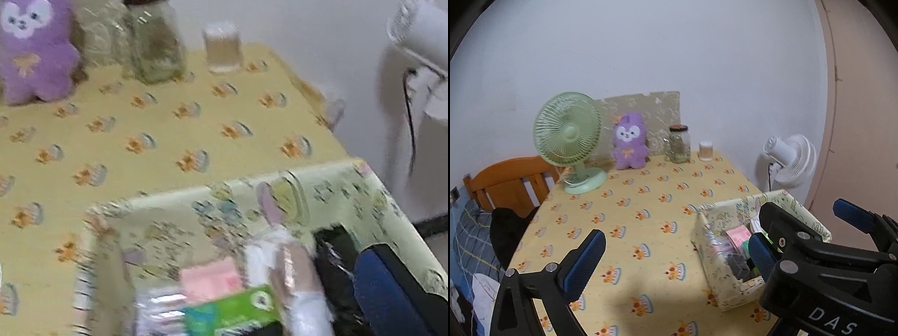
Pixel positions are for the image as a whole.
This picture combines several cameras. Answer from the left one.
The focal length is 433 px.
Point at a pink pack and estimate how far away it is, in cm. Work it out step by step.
Position in the image: (210, 281)
Opposite edges: (183, 289), (240, 273)
Size in the image = √((240 - 183)² + (289 - 273)²) = 59 px
Real size ≈ 4.0 cm
Distance = focal length · real size / size in the image = 433 · 4.0 / 59 = 29.4 cm
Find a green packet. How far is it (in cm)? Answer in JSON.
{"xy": [235, 328], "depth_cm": 21.6}
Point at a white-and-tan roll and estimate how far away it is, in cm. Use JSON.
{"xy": [303, 298], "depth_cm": 21.9}
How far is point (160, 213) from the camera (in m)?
0.28
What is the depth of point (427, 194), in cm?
104.9
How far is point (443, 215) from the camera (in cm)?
110.4
